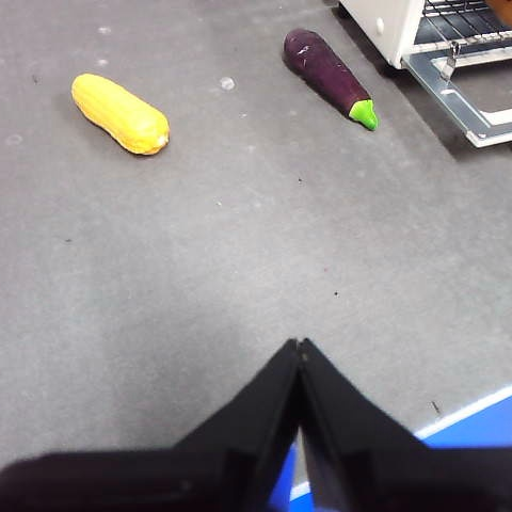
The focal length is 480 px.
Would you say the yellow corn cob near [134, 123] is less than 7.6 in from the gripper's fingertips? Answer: no
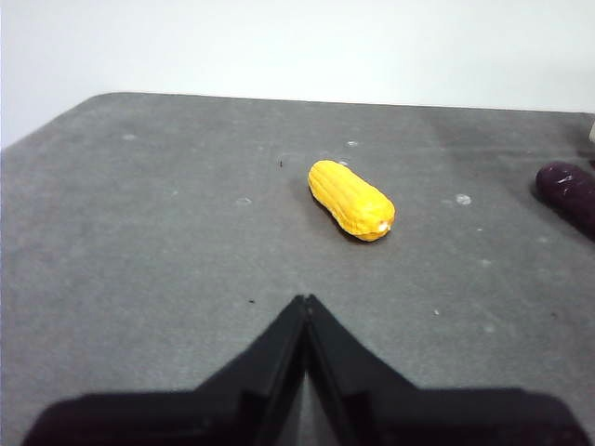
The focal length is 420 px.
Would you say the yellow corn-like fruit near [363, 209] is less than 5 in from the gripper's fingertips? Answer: no
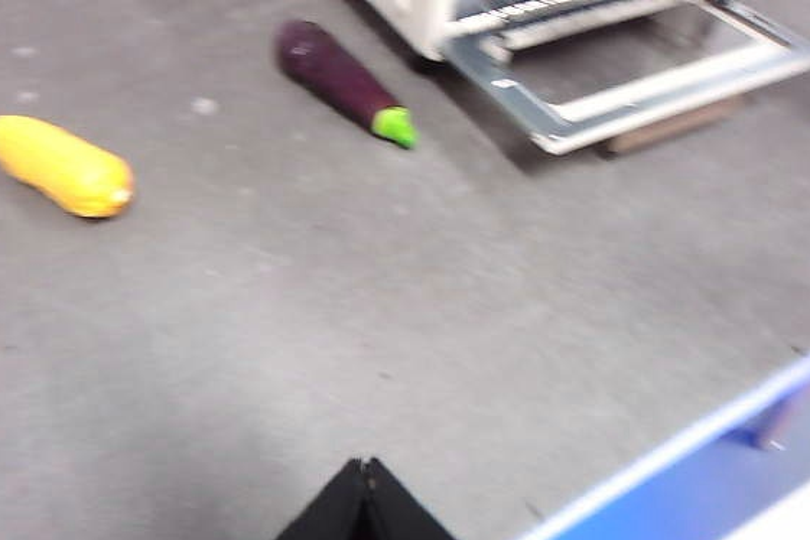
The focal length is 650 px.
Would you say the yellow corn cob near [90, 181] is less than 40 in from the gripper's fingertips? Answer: yes
